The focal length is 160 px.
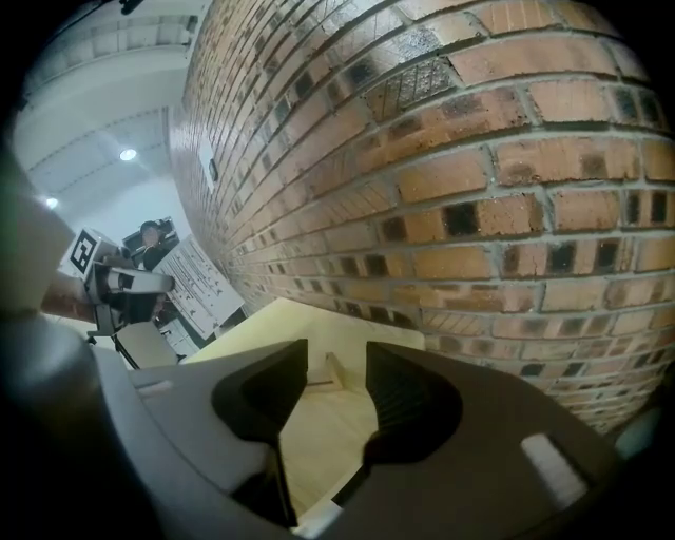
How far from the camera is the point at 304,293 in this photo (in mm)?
541

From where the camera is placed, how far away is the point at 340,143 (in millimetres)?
220

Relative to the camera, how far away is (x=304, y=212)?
348mm

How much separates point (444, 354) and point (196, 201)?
7.167 feet

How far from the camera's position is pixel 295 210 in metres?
0.364

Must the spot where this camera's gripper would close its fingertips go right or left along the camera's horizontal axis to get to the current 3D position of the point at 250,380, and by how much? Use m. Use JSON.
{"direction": "left", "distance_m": 0.024}

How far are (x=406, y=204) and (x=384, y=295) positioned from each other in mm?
184

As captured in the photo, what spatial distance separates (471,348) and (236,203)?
0.870 metres

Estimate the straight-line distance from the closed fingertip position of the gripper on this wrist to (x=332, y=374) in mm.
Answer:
167

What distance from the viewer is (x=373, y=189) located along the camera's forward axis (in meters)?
0.227

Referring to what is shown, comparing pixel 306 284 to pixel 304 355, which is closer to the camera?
pixel 304 355

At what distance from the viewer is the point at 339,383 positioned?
222 millimetres

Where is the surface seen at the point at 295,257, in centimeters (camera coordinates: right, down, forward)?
(-12.6, -1.8, 46.4)

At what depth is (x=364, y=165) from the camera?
21.7 cm

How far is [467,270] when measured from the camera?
19.1cm

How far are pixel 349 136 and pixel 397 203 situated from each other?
12.7cm

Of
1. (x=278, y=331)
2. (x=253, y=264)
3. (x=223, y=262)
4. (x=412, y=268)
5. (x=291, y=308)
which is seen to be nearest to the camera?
(x=412, y=268)

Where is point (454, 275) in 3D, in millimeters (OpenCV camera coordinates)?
(173, 18, 208)

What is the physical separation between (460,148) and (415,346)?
30.7cm

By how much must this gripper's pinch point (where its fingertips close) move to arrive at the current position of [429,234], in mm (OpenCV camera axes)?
(137, -95, 100)

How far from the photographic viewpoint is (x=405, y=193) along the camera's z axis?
0.201 meters

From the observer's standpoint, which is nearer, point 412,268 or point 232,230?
point 412,268

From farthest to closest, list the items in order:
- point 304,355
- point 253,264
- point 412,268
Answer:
point 253,264 > point 412,268 > point 304,355

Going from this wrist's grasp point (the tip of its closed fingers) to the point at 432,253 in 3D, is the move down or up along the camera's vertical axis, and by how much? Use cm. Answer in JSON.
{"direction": "up", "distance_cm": 6.8}

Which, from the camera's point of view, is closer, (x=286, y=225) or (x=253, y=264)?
(x=286, y=225)

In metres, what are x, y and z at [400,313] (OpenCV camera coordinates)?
(0.128, 0.103, 0.309)

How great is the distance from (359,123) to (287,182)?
0.693 ft
